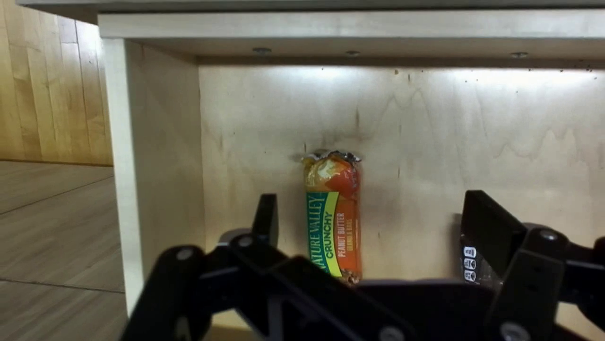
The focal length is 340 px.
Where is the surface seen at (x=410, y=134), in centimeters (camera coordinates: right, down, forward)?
(7.9, -2.4, 26.0)

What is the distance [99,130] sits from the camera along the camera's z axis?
1.07 m

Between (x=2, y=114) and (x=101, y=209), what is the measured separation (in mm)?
788

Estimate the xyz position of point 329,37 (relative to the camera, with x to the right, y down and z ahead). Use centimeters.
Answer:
(1.1, -6.3, 16.9)

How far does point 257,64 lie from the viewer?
0.27 metres

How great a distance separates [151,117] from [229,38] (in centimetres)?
7.6

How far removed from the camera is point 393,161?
0.27m

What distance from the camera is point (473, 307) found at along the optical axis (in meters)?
0.08

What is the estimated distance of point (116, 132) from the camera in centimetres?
19.5

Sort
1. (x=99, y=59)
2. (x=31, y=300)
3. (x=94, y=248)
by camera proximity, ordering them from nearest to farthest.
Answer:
(x=31, y=300)
(x=94, y=248)
(x=99, y=59)

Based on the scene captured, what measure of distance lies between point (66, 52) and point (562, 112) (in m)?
1.24

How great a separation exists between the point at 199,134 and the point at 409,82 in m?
0.17

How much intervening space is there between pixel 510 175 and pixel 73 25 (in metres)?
1.21

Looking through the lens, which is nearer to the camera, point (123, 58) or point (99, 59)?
point (123, 58)

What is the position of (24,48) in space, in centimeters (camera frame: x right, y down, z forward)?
(-85.5, -35.9, 105.0)

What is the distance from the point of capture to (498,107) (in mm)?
247

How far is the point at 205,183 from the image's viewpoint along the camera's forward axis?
0.960 ft

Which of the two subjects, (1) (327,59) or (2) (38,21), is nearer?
(1) (327,59)

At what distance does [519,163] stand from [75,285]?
1.505 feet

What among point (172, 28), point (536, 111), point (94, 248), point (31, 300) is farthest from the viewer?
point (94, 248)

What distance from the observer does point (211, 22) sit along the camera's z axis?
17.3 centimetres

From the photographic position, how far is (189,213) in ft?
0.89

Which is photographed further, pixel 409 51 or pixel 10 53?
pixel 10 53
